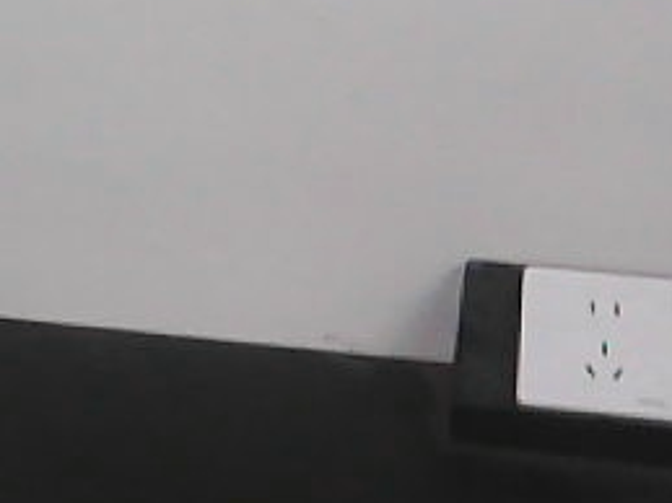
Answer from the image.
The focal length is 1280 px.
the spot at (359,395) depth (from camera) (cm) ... 71.4
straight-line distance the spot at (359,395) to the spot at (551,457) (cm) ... 11.4
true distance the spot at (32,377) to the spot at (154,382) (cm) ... 6.9
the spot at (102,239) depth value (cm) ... 74.9
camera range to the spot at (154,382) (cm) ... 71.3
